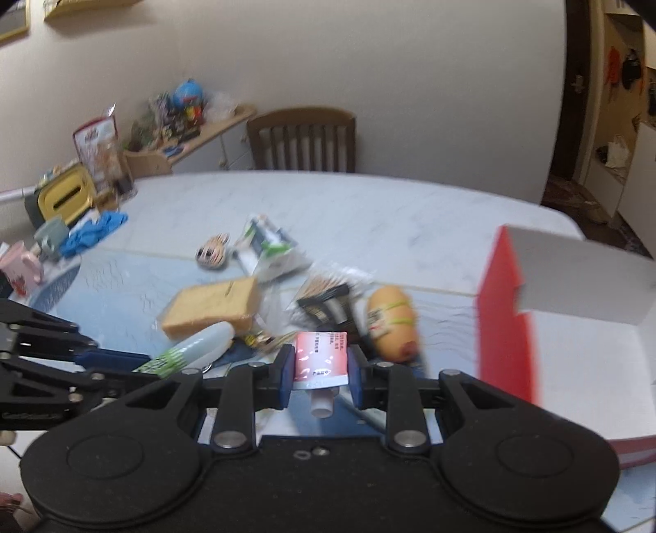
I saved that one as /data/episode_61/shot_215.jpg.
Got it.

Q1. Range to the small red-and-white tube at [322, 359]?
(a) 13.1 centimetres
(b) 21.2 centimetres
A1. (a) 13.1 centimetres

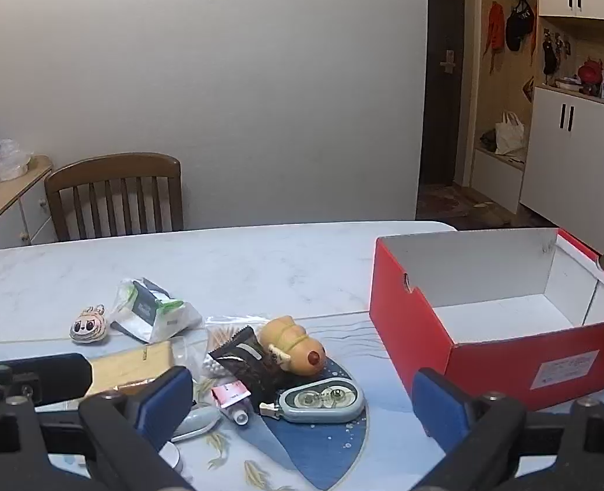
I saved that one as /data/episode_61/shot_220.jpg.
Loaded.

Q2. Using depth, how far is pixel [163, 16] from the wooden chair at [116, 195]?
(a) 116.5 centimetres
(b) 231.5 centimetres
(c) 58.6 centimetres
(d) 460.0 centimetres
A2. (c) 58.6 centimetres

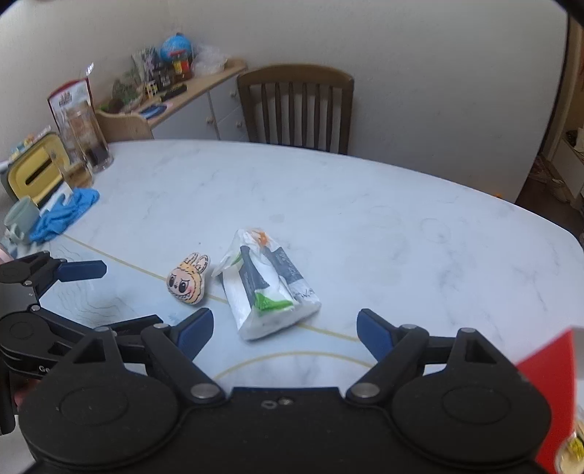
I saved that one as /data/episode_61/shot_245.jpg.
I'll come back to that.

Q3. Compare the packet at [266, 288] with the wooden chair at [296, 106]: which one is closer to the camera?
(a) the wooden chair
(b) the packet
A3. (b) the packet

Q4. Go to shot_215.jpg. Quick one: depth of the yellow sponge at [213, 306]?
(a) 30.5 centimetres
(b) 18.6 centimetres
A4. (a) 30.5 centimetres

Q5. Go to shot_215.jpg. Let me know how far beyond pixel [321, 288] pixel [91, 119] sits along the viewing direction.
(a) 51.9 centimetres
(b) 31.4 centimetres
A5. (b) 31.4 centimetres

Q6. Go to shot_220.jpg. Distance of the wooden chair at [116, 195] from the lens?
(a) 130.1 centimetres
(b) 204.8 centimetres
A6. (a) 130.1 centimetres

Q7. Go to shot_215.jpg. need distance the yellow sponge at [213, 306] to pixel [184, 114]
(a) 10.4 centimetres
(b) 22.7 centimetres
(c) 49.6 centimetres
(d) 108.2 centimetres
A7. (d) 108.2 centimetres

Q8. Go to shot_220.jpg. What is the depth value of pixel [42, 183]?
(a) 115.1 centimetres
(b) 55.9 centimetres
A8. (a) 115.1 centimetres

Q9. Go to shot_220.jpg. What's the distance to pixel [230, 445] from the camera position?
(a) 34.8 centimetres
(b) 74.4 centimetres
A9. (a) 34.8 centimetres

